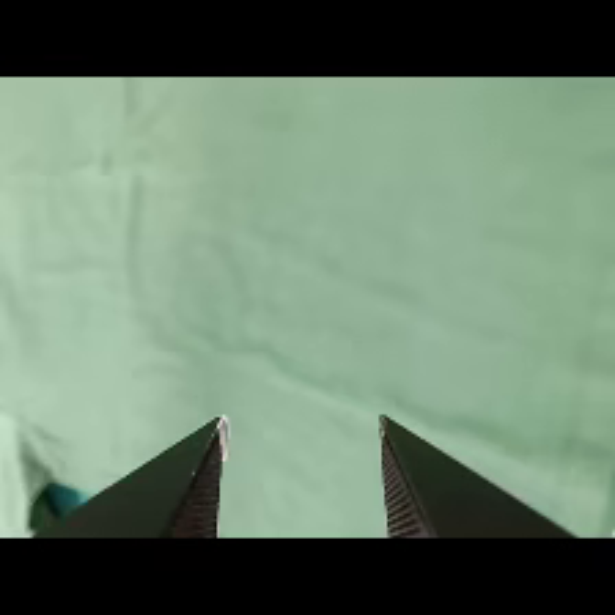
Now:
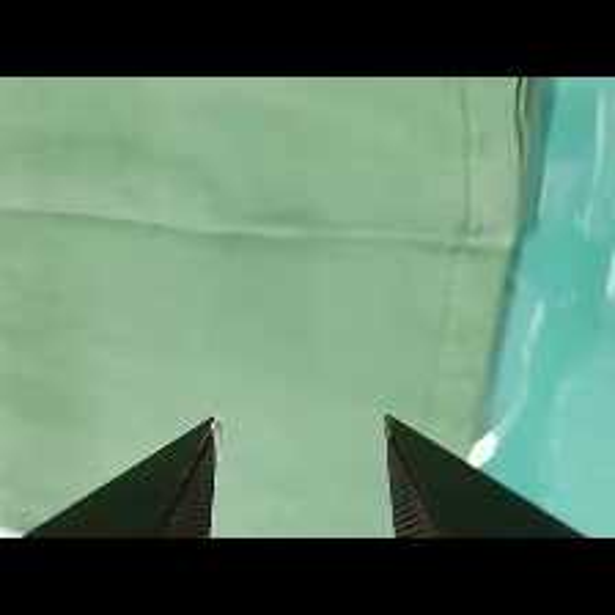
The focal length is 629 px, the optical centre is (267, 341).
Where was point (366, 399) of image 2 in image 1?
hidden
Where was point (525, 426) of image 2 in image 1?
out of view
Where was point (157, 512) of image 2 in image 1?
on the gripper
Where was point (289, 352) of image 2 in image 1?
hidden
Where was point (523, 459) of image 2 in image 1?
out of view
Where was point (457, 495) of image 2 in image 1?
on the gripper
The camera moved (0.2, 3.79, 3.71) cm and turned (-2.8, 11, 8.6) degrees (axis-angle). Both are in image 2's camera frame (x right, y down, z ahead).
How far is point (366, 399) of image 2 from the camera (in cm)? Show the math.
Match in image 1: hidden, so can't triangulate
Depth ≈ 32.1 cm
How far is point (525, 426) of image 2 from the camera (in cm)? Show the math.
Match in image 1: out of view, so can't triangulate
Depth ≈ 30.0 cm
